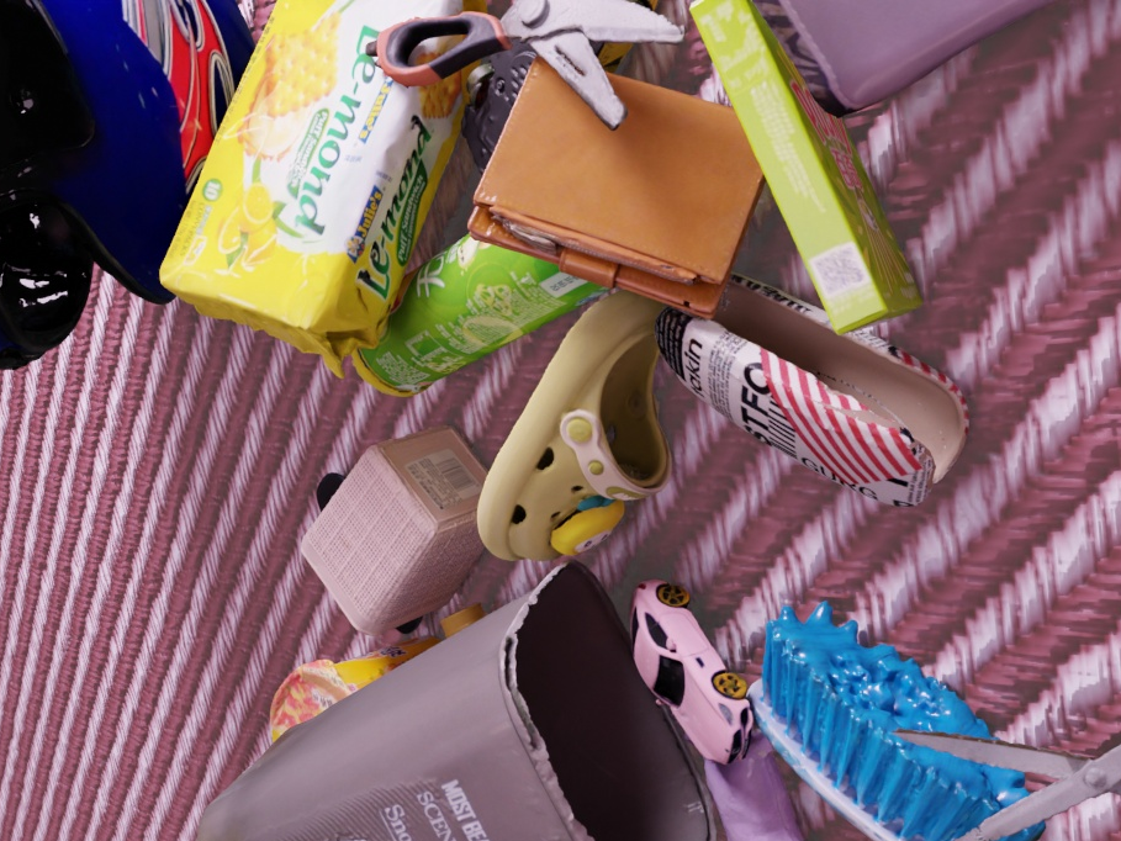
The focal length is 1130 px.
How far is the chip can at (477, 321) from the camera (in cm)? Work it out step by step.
Edges: (356, 370), (556, 266)
Actual span across the view ≈ 13.3 cm
Apparent span = sqrt((556 - 356)^2 + (370 - 266)^2) = 225 px
Distance = focal length * actual span / apparent span = 1130 * 13.3 / 225 = 66.8 cm
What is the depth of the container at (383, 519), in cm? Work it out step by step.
Edges: (321, 583), (486, 471)
Actual span across the view ≈ 13.4 cm
Apparent span = sqrt((486 - 321)^2 + (583 - 471)^2) = 199 px
Distance = focal length * actual span / apparent span = 1130 * 13.4 / 199 = 76.1 cm
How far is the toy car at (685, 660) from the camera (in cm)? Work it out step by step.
Edges: (634, 590), (745, 756)
Actual span across the view ≈ 11.3 cm
Apparent span = sqrt((745 - 634)^2 + (756 - 590)^2) = 200 px
Distance = focal length * actual span / apparent span = 1130 * 11.3 / 200 = 63.8 cm
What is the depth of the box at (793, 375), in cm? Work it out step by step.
Edges: (663, 310), (947, 470)
Actual span across the view ≈ 16.3 cm
Apparent span = sqrt((947 - 663)^2 + (470 - 310)^2) = 326 px
Distance = focal length * actual span / apparent span = 1130 * 16.3 / 326 = 56.5 cm
